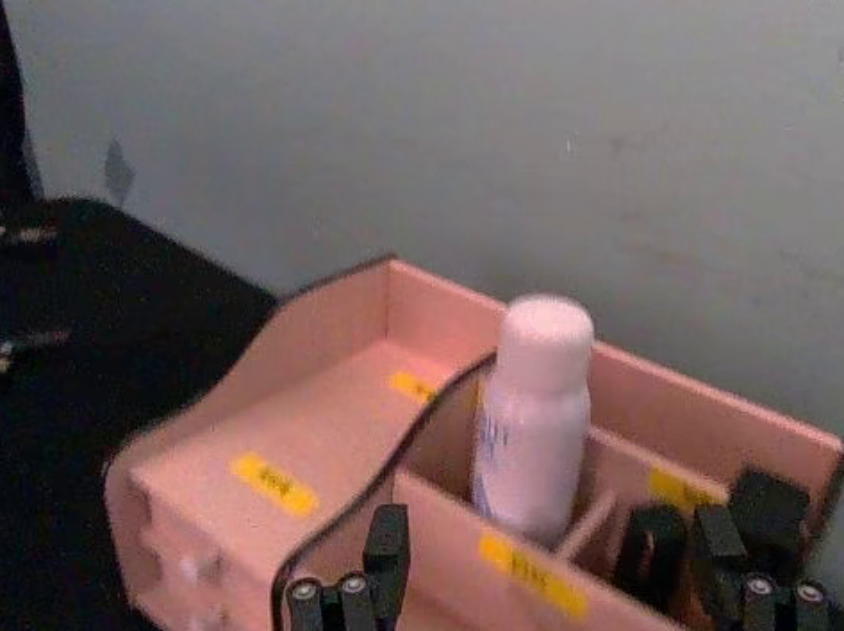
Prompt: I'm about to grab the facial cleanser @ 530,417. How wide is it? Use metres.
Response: About 0.043 metres.

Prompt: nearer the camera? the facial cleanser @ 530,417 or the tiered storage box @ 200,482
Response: It's the facial cleanser.

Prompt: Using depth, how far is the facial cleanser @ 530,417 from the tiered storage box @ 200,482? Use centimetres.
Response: Looks like 16.2 centimetres.

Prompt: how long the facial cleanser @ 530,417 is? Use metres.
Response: 0.098 metres.

